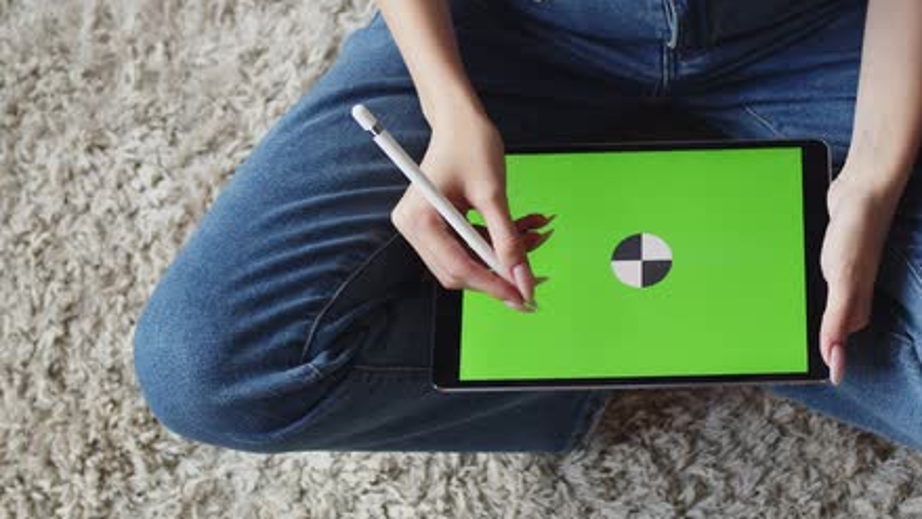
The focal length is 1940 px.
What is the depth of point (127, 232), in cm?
153.2
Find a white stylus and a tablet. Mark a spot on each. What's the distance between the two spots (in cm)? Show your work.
White stylus: at (425, 185), depth ≈ 117.5 cm
Tablet: at (654, 270), depth ≈ 125.0 cm
Gap across the image ≈ 15.0 cm
Depth gap = 125.0 - 117.5 = 7.5 cm
Straight-line distance = sqrt(gap across the image^2 + depth gap^2) = sqrt(15.0^2 + 7.5^2) = 16.8 cm
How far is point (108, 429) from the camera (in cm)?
148.2
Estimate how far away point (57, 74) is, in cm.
157.9
